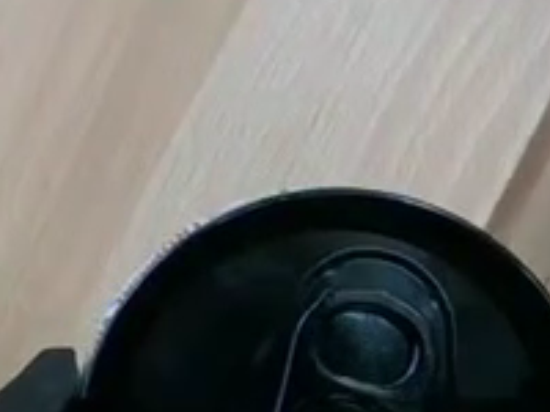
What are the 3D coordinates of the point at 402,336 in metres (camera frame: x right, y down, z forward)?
(0.013, 0.014, 0.093)

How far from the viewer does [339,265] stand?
0.094 m

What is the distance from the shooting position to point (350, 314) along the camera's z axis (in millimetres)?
93

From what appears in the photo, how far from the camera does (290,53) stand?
25.3 centimetres

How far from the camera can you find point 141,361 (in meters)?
0.091

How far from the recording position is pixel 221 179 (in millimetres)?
248

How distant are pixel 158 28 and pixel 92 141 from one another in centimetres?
3.7

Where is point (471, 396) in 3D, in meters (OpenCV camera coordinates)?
(0.020, 0.020, 0.093)

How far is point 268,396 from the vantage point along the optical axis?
91mm

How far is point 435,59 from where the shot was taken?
257mm

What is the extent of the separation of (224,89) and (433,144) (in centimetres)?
6.1

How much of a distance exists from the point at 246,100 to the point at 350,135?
3.1cm

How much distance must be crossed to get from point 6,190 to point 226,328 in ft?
0.545

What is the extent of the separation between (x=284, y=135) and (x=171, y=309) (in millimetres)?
162

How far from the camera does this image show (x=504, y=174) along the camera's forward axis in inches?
10.08

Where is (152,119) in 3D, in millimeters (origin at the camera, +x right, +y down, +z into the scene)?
(-35, -24, 248)

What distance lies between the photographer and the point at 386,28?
0.841 ft
